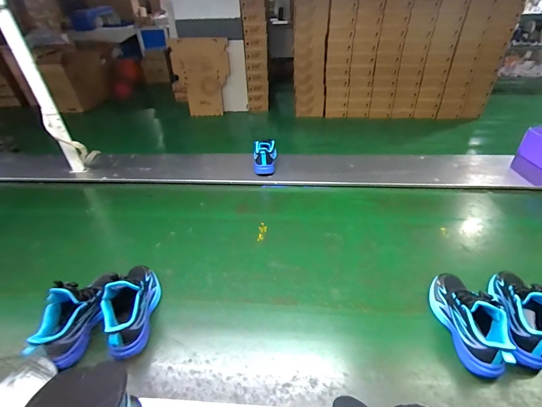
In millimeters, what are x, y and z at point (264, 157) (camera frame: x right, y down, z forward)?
(-26, -183, 1192)

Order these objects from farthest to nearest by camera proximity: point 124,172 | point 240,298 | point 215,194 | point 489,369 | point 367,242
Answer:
point 124,172
point 215,194
point 367,242
point 240,298
point 489,369

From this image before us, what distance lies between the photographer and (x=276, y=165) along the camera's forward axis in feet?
4.093

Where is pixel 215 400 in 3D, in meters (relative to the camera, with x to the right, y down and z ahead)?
(-0.112, 0.401, 0.614)

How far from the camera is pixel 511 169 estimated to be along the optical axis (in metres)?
1.243

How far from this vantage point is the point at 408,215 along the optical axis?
3.441 feet

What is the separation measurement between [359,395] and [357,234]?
19.03 inches

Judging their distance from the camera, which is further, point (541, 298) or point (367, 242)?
point (367, 242)

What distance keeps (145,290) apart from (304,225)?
21.01 inches

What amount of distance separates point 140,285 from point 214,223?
1.217ft

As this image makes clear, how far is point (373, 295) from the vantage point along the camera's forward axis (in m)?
0.801

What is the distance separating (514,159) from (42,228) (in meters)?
1.930

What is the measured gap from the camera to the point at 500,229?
1.005 metres

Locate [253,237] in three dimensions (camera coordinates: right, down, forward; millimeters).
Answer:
(-59, 111, 1000)

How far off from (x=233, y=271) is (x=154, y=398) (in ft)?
1.193

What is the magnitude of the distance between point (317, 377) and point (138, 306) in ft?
1.401

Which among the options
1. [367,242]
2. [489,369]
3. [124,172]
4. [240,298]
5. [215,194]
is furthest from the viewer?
[124,172]

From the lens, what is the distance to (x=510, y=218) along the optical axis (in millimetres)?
1080

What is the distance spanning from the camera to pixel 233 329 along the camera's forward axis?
733mm

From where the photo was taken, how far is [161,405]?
0.598 meters

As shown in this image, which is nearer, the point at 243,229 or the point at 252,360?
the point at 252,360

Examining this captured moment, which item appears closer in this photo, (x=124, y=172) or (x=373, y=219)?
(x=373, y=219)

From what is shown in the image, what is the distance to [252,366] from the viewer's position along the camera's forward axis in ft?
2.179
